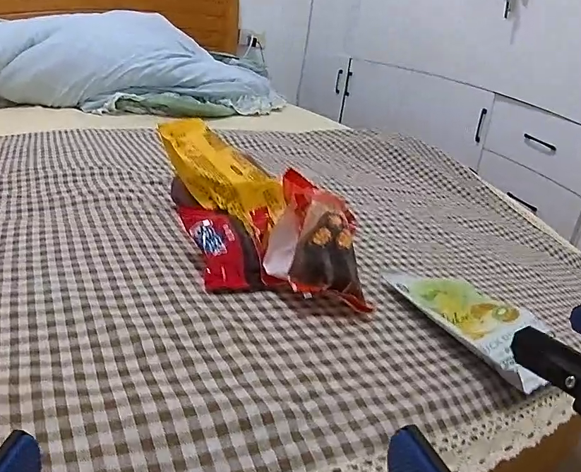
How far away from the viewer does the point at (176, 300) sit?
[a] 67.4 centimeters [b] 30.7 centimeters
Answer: b
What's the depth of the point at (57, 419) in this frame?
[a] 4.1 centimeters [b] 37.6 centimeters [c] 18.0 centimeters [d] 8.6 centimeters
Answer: c
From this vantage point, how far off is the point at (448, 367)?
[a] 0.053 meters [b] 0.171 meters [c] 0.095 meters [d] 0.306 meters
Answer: d
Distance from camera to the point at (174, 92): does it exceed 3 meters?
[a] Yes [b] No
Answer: b
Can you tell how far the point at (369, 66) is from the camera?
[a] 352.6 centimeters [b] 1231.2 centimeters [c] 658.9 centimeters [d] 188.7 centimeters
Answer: d
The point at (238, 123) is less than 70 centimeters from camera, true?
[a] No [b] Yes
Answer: a
